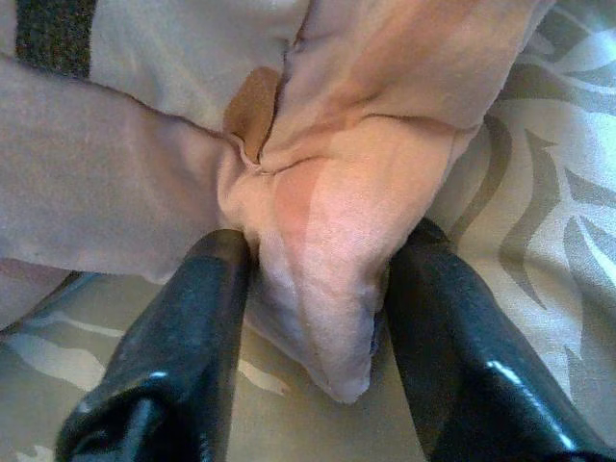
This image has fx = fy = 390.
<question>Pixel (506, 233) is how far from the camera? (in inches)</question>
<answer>Roughly 3.4 inches.</answer>
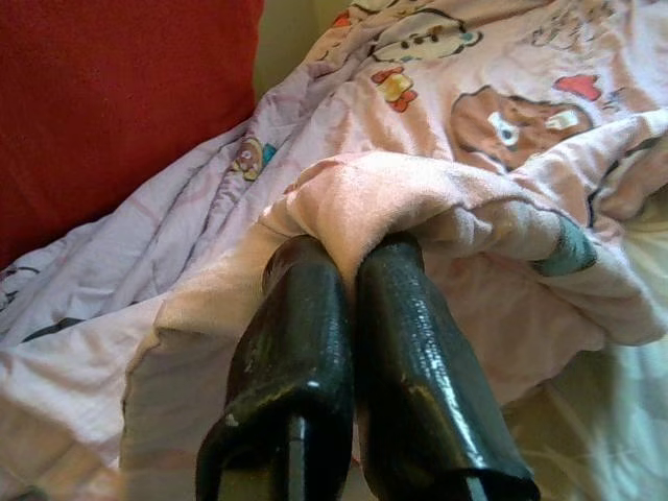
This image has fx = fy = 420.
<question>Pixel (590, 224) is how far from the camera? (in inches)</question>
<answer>Roughly 16.7 inches.</answer>
